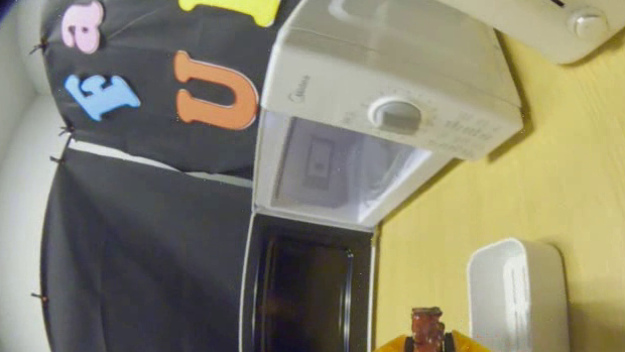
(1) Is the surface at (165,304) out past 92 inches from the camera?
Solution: nope
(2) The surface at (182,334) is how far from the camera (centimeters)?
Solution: roughly 129.8 centimeters
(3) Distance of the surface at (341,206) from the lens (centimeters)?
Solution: roughly 57.1 centimeters
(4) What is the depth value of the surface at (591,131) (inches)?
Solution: roughly 7.4 inches
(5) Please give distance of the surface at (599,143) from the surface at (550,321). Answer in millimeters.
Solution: roughly 164 millimeters
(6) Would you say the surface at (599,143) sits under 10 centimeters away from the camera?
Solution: nope
